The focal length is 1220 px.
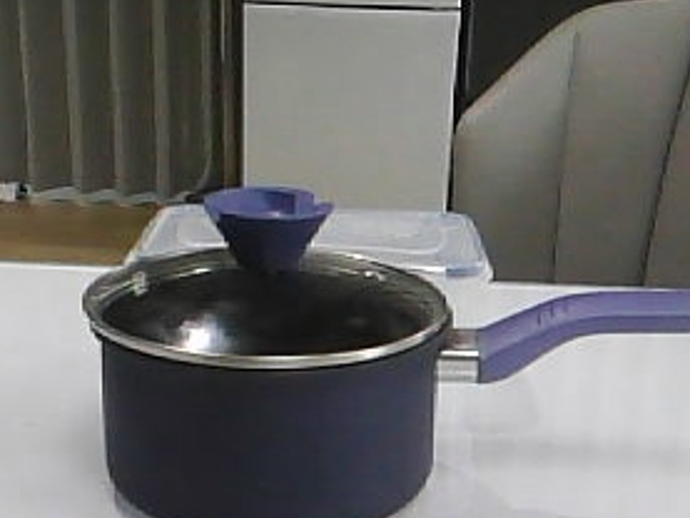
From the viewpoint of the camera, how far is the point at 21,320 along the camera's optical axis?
804mm

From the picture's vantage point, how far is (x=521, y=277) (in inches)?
64.71

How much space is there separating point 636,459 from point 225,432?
23.6 cm

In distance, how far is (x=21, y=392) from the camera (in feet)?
2.26

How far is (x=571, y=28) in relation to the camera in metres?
1.64

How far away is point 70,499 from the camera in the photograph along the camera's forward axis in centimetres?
56.7

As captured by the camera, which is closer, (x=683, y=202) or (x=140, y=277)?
(x=140, y=277)

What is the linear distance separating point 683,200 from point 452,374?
107.5 cm

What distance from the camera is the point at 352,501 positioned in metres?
0.54

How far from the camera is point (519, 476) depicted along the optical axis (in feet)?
2.00

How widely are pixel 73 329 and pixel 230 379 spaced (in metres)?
0.32

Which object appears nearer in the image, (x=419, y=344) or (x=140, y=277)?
(x=419, y=344)

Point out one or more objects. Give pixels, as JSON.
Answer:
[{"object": "clear container", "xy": [402, 242]}]

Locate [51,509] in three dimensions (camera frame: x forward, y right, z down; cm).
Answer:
(55.8, -13.7, 11.6)

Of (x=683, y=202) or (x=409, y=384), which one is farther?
(x=683, y=202)

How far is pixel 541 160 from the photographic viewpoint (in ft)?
5.31

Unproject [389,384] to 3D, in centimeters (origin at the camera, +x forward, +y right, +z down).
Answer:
(53.2, 2.0, 5.5)

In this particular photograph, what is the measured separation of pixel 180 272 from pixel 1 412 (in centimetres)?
14.8
